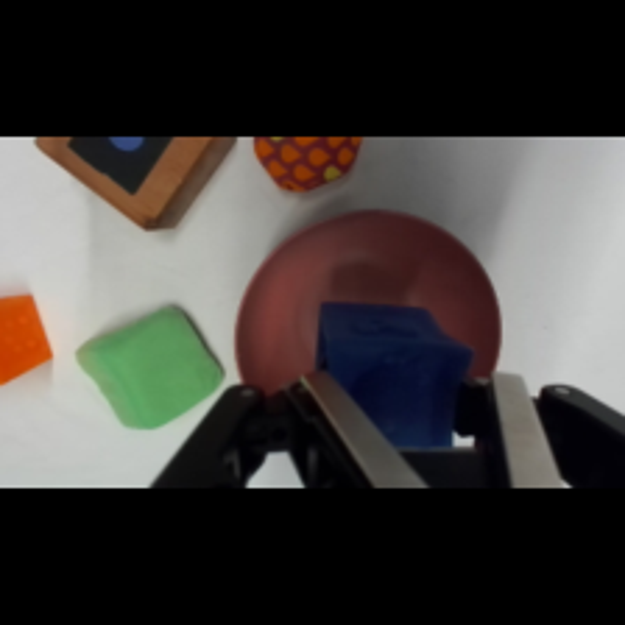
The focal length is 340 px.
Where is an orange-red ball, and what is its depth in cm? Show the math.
Location: (308, 157)
Opposite edges: (260, 164), (352, 164)
Size in pixels = 352 − 260 = 92 px
Actual size ≈ 6.0 cm
Depth = focal length × actual size ÷ size in pixels = 340 × 6.0 ÷ 92 = 22.2 cm
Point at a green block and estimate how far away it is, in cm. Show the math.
Location: (152, 366)
Opposite edges: (125, 324), (180, 415)
Size in pixels = √((180 − 125)² + (415 − 324)²) = 106 px
Actual size ≈ 8.0 cm
Depth = focal length × actual size ÷ size in pixels = 340 × 8.0 ÷ 106 = 25.7 cm
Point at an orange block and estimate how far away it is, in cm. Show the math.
Location: (20, 336)
Opposite edges: (26, 294), (26, 372)
Size in pixels = 372 − 294 = 78 px
Actual size ≈ 6.2 cm
Depth = focal length × actual size ÷ size in pixels = 340 × 6.2 ÷ 78 = 27.0 cm
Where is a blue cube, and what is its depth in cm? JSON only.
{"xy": [392, 366], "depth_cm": 12.4}
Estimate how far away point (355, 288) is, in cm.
27.1
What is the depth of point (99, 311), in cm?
27.8
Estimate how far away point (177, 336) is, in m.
0.259
